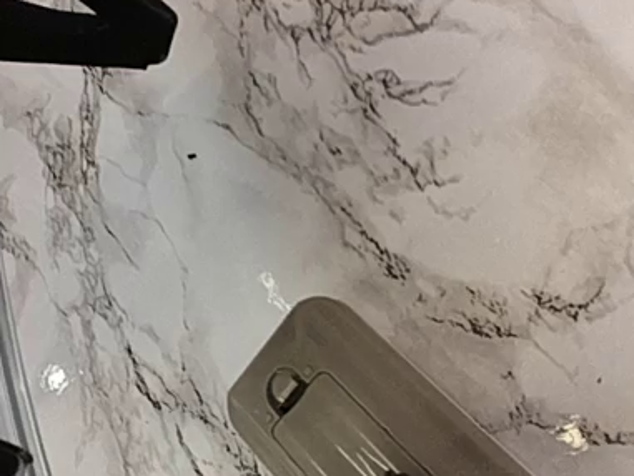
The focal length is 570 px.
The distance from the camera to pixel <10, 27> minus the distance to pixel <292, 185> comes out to -7.2 centimeters.
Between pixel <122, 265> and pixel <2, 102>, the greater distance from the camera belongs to pixel <2, 102>.
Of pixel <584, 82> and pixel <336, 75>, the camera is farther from pixel <336, 75>.
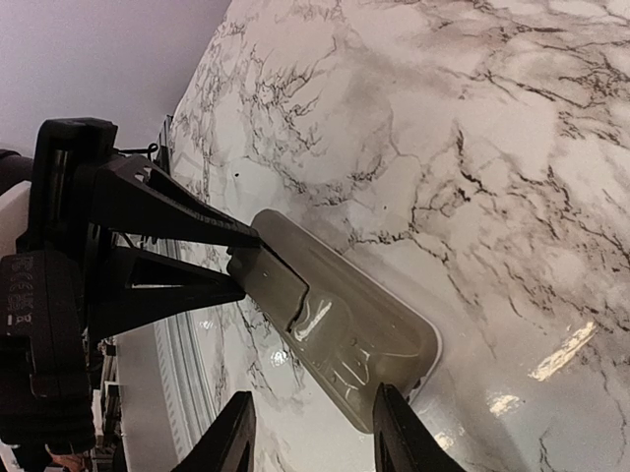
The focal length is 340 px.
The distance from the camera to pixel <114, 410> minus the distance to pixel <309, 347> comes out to 51.7 centimeters.
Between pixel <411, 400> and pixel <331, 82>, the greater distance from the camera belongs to pixel <331, 82>.
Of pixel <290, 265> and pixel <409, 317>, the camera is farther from pixel <290, 265>.
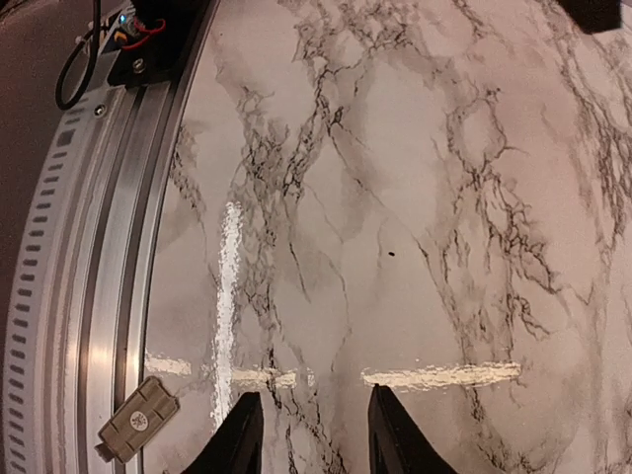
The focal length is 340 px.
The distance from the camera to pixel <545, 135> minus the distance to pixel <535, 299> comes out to 3.3 centimeters.
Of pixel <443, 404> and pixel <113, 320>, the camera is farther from pixel <113, 320>.
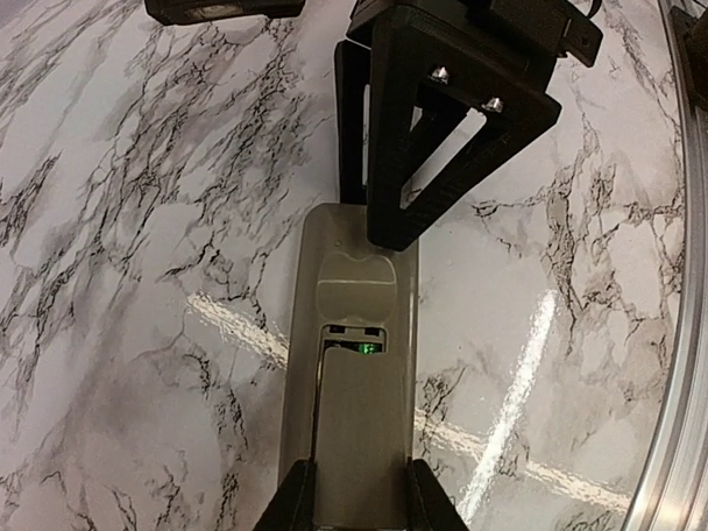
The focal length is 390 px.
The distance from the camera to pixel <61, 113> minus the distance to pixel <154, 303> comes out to 4.9 centimeters.
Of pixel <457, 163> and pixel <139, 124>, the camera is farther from pixel <139, 124>.
